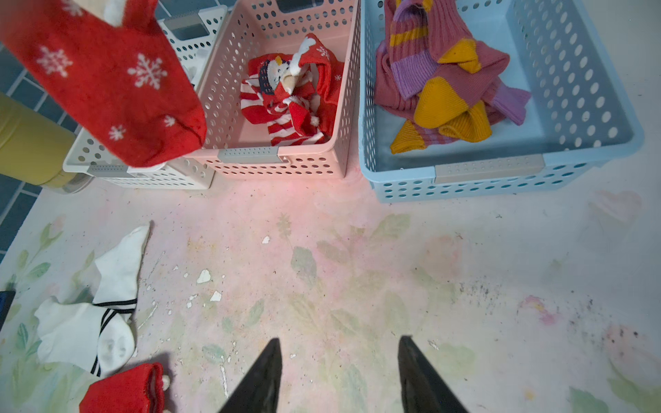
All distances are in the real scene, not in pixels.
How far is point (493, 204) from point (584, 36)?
16.3 cm

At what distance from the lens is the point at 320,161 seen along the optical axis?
282mm

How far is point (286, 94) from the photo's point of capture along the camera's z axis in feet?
0.97

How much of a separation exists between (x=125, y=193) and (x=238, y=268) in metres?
0.30

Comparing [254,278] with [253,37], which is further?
[253,37]

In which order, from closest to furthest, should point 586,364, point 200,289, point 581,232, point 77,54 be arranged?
point 77,54, point 586,364, point 581,232, point 200,289

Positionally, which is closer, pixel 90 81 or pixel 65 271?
pixel 90 81

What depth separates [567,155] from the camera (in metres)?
0.18

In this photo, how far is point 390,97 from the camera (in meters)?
0.29

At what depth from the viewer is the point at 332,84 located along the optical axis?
315 mm

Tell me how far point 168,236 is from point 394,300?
355 millimetres

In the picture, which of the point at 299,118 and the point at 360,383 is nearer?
the point at 360,383

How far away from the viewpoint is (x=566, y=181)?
0.765 ft

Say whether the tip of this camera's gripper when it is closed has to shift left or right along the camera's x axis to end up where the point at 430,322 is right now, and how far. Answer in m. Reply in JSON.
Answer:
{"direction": "right", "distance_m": 0.102}

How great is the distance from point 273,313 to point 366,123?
23.7 centimetres

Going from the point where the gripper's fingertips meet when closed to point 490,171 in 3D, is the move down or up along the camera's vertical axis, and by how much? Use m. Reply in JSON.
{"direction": "up", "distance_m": 0.084}

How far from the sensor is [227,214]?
0.35 metres

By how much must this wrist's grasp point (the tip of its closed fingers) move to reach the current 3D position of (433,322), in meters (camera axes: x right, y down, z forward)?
(0.105, 0.055, 0.146)

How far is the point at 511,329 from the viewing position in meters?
0.22

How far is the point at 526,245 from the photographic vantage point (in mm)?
243

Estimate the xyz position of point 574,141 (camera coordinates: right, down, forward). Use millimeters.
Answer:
(244, -68, 233)

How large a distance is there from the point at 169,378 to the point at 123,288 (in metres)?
0.16

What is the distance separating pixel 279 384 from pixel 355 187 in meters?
0.25

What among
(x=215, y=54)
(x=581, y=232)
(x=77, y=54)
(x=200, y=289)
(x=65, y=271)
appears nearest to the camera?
(x=77, y=54)

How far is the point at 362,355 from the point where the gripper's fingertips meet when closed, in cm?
18.0

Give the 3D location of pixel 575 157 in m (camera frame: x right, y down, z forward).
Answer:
(0.190, -0.041, 0.181)

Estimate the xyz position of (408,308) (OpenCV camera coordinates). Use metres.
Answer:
(0.082, 0.095, 0.251)
